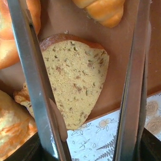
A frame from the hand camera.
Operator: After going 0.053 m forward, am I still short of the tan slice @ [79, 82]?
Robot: yes
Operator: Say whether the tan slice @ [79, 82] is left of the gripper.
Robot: yes
